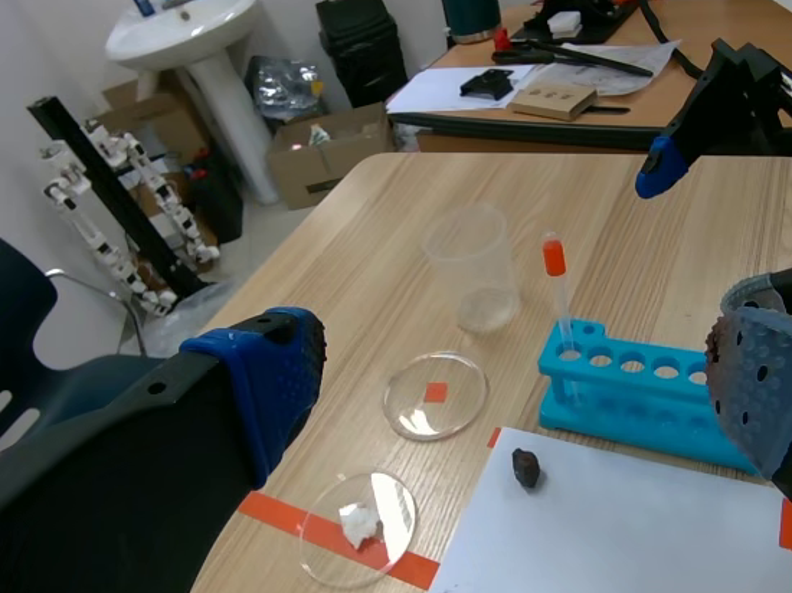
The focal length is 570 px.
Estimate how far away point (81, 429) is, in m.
0.067
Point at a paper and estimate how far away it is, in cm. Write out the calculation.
Position in the image: (638, 564)
Edge pixels: (448, 549), (784, 549)
Size in pixels = 784 − 448 = 336 px
Physical size ≈ 21.2 cm
Depth = focal length × physical size ÷ size in pixels = 570 × 21.2 ÷ 336 = 36.0 cm
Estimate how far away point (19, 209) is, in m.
1.636
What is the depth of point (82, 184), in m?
1.667
